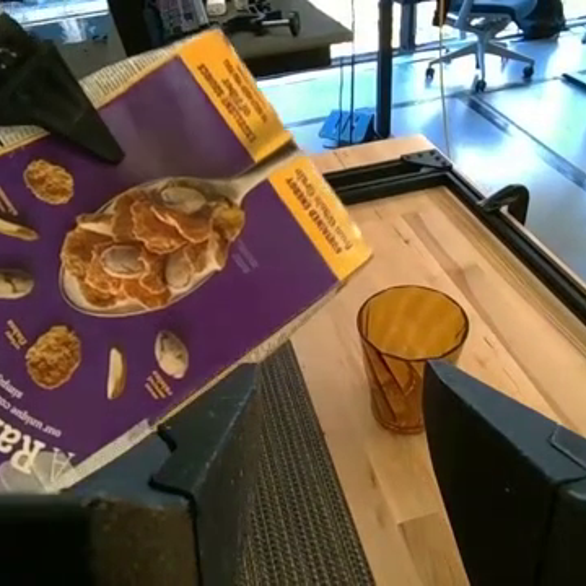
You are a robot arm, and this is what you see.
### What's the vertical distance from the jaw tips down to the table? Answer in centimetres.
I'd estimate 33.5 centimetres.

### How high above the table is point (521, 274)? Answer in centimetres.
It's 0.0 centimetres up.

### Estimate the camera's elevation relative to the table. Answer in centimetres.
The camera is at 42.1 centimetres.

